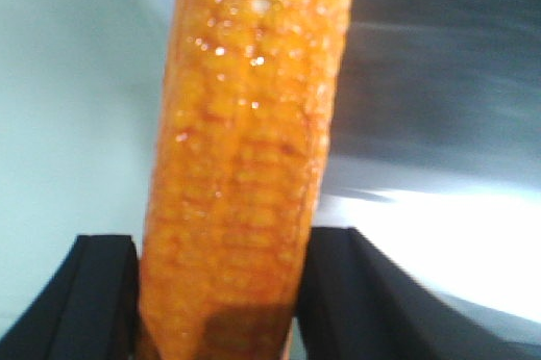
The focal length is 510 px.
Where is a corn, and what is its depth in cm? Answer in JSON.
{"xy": [256, 44], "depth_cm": 9.5}
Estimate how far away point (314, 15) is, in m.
0.097
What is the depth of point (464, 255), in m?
0.180
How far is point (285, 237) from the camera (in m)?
0.100
